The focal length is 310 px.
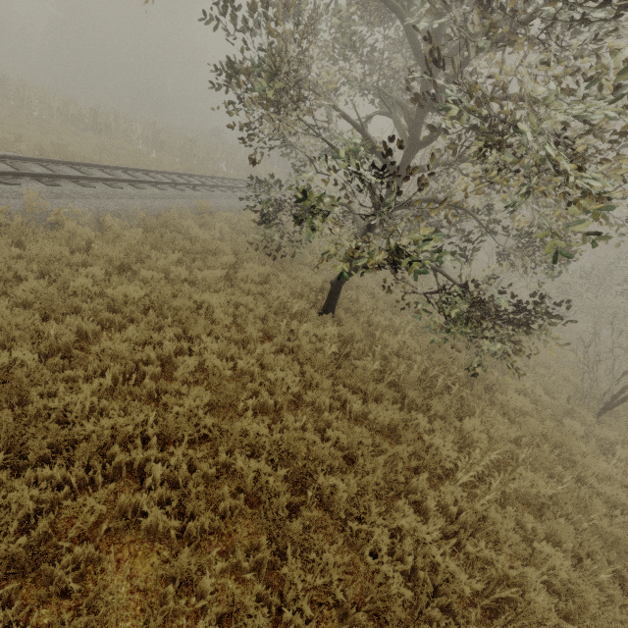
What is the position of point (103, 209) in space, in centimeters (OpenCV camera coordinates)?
(-637, -316, 951)

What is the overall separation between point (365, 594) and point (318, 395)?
9.42 feet

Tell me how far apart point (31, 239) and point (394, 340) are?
349 inches

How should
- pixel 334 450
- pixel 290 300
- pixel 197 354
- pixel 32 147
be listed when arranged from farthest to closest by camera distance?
pixel 32 147, pixel 290 300, pixel 197 354, pixel 334 450

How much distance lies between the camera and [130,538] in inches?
132

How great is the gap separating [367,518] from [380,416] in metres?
2.16

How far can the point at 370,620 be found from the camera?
11.4ft

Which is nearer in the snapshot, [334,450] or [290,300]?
[334,450]

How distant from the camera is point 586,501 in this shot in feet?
19.8

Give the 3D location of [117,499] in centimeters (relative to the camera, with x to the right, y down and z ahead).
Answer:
(-227, 215, 362)

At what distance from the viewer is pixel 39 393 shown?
4.23m

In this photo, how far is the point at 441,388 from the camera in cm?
754

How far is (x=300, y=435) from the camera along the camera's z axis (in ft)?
16.1

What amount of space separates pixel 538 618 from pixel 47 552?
5.30 m

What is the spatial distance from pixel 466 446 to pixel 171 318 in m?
6.57

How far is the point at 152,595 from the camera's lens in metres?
3.05

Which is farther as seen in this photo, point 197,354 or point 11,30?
point 11,30

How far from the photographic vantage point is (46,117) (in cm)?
1802

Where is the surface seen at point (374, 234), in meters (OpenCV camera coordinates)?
(1.87, -2.48, 9.72)

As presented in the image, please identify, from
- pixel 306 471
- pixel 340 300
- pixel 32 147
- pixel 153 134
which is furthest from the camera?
pixel 153 134
